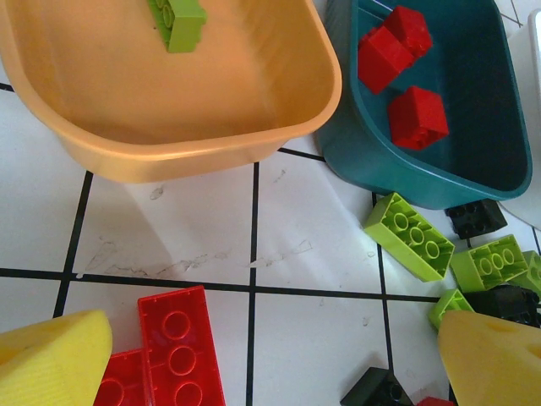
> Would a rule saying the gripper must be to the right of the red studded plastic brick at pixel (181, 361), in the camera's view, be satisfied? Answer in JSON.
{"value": "yes"}
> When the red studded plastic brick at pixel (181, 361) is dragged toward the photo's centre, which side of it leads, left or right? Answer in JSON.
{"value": "right"}
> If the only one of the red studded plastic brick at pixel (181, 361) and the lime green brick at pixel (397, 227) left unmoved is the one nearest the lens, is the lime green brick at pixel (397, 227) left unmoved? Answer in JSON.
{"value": "no"}
